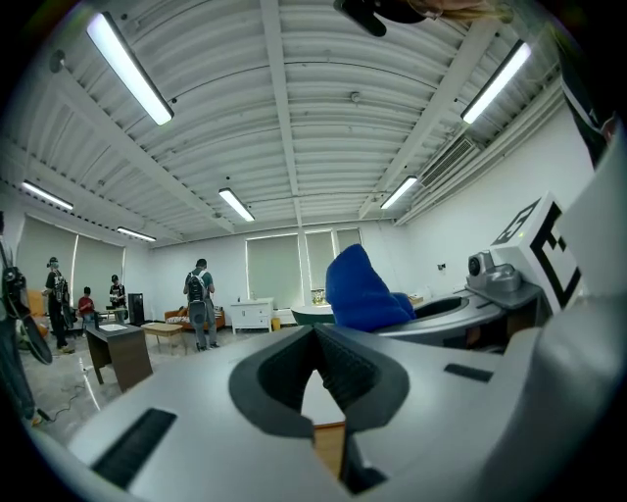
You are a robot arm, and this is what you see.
**Question:** What is the distance between the camera and the spot at pixel x=267, y=137 in centimetres? Digits only.
**Answer:** 154

**Question:** The cloth at x=362, y=290 — depth in centimetres? Digits only.
**Answer:** 12

**Question:** Give me the difference in range between the spot at pixel x=289, y=306 and the spot at pixel x=387, y=369, the first being farther. (in centimetres) Digits only.
**Answer:** 391

**Question:** Give the depth of the spot at pixel x=250, y=322 relative to the camera. (in centimetres) Digits only.
**Answer:** 321

**Question:** What distance is the spot at pixel x=396, y=298 from the camera at in centimetres? Digits only.
**Answer:** 13

**Question:** nearer the camera? the spot at pixel x=301, y=222 or the spot at pixel x=244, y=139
**Answer:** spot at pixel x=244, y=139

**Question:** The cloth at x=362, y=290 is how far from the spot at pixel x=387, y=369 in centimetres? Digits only.
**Answer:** 8

**Question:** how far apart the spot at pixel x=301, y=222 and the spot at pixel x=250, y=322
(in centimetres) Digits only.
**Answer:** 285

